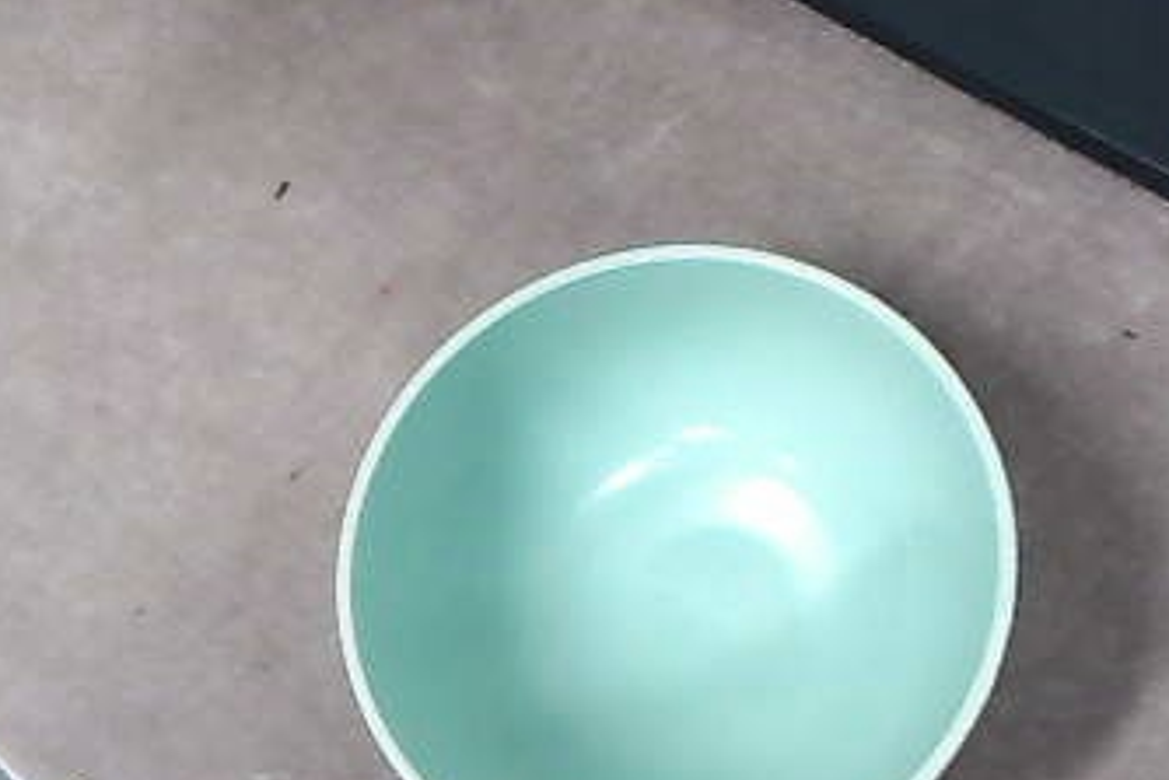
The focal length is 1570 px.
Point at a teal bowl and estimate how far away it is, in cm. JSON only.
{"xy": [677, 543], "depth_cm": 33.0}
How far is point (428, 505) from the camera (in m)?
0.306
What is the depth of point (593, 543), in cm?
33.1
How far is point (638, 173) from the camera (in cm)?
36.5
